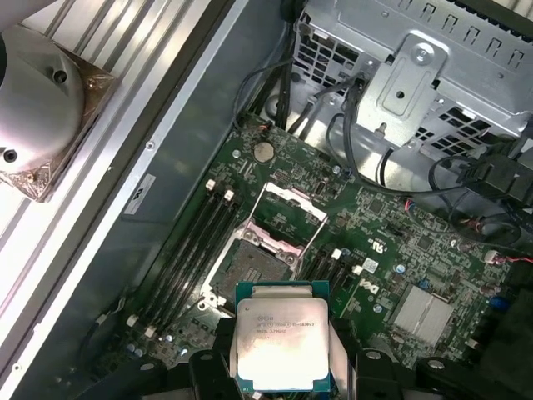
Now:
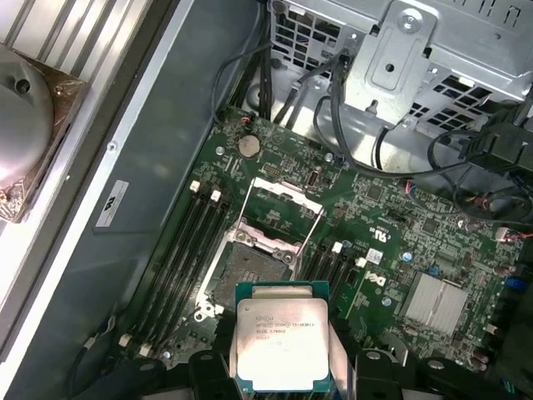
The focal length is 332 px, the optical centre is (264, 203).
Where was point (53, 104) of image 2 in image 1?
[85, 95]
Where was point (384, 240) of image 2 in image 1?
[380, 251]
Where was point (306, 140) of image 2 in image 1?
[317, 151]
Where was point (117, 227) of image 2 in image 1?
[140, 215]
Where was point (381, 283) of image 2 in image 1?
[374, 291]
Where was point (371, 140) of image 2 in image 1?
[377, 158]
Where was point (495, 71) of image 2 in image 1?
[496, 107]
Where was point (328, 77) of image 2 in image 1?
[343, 95]
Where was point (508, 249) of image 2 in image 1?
[495, 271]
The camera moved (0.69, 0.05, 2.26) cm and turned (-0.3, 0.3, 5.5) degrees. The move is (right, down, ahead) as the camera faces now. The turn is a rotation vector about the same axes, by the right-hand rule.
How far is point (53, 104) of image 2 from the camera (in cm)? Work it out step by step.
Match in image 1: (85, 95)
Lens distortion: small
With the camera's turn undone = (85, 95) rotated by (0.3, -0.3, -5.5) degrees = (73, 111)
Shift in x = 73 - 53 = 20 px
Pixels from centre = 73 - 264 = -191 px
Depth = (focal length * move right - pixels from centre * move ahead) / shift = (332 * 0.69 - (-191) * 2.26) / 20 = (229.08 - (-431.66)) / 20 = 660.74 / 20 = 33.0 cm
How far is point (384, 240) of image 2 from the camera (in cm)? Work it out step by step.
Match in image 1: (380, 251)
Lens distortion: small
With the camera's turn undone = (380, 251) rotated by (0.3, -0.3, -5.5) degrees = (382, 238)
Shift in x = 382 - 384 = -2 px, too small to triangulate
Depth: about 30.0 cm
